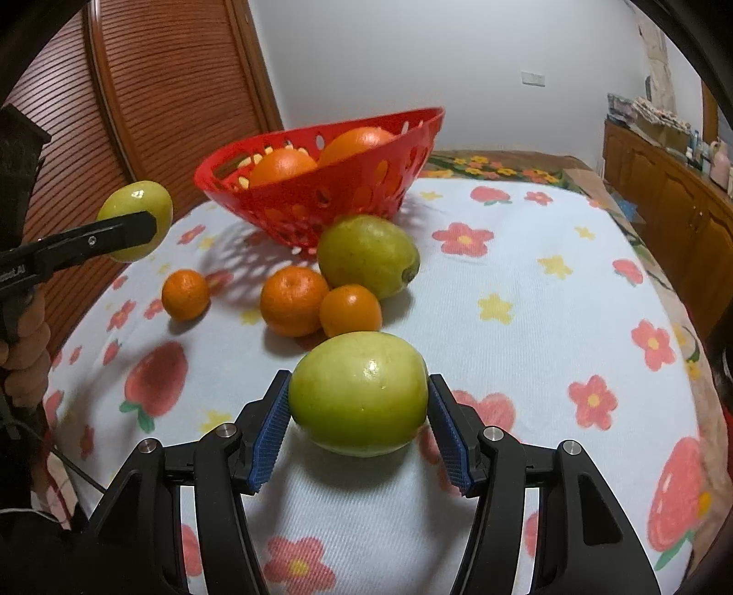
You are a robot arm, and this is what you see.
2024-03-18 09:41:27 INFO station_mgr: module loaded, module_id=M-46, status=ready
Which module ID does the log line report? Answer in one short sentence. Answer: The log line reports module ID M-46.
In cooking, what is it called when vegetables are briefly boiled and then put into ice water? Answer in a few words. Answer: Blanching
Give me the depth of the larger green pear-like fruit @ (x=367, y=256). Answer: 0.157 m.
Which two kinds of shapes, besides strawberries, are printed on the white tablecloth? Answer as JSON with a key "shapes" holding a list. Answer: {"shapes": ["flowers", "stars"]}
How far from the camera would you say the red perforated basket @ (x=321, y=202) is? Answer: 0.178 m.
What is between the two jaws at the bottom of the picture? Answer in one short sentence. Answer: A rounded yellow-green fruit is between the jaws.
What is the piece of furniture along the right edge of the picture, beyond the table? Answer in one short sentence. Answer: It is a brown wooden cabinet with things on top.
